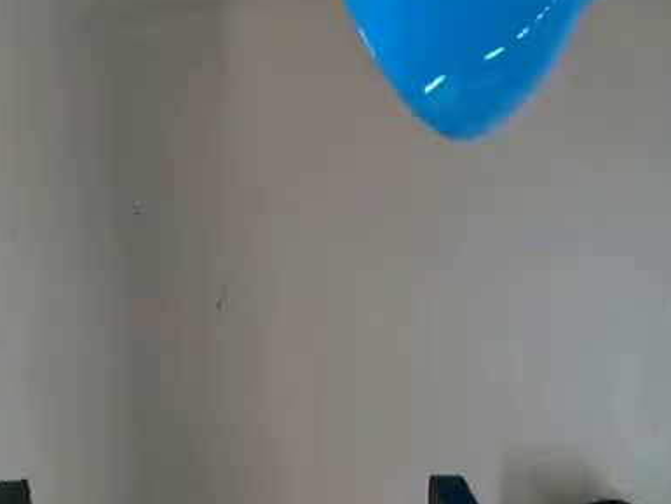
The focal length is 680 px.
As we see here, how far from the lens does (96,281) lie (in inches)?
21.27

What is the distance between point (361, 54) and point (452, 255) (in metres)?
0.177

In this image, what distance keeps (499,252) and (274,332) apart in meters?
0.194

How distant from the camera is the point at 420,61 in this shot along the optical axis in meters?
0.246

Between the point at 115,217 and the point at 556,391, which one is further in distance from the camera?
the point at 556,391

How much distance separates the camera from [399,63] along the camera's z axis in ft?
0.804

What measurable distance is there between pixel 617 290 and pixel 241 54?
1.182 feet

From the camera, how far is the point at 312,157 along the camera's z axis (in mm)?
546

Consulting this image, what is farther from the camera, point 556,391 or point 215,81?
point 556,391

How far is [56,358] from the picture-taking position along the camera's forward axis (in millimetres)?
543

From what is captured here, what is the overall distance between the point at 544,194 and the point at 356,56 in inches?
7.40

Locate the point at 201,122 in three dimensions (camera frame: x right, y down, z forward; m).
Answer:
(-0.109, -0.104, 0.537)

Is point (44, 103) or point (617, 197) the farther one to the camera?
point (617, 197)

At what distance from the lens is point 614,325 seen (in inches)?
22.55

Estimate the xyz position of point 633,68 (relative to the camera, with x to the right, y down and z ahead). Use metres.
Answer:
(0.236, -0.146, 0.558)

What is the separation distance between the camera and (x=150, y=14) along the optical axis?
528 mm

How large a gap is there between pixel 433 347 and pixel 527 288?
0.090 meters

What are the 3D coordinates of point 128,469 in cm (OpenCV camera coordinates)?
(-17.4, 18.3, 55.4)

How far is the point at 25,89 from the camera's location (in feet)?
1.724

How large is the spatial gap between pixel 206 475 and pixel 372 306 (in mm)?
198

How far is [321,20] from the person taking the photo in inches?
21.19
